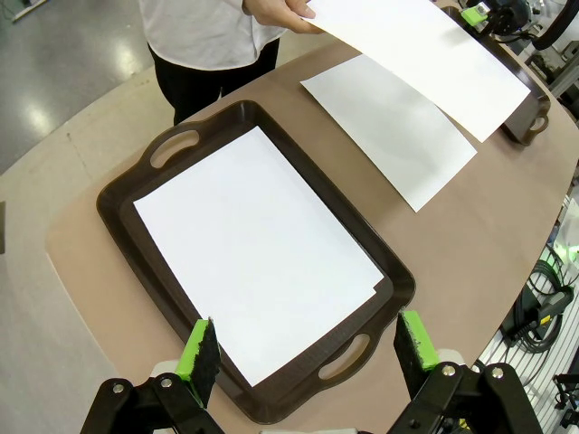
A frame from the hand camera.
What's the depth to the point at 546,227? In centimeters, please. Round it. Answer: That's 54 centimeters.
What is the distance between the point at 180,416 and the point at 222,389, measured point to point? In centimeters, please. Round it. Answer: Around 34 centimeters.
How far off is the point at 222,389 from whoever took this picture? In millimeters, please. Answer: I'd estimate 375 millimeters.
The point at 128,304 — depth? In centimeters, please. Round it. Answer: The depth is 39 centimeters.
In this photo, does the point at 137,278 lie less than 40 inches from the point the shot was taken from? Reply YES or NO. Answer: YES
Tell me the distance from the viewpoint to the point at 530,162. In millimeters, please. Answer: Somewhere near 582 millimeters.
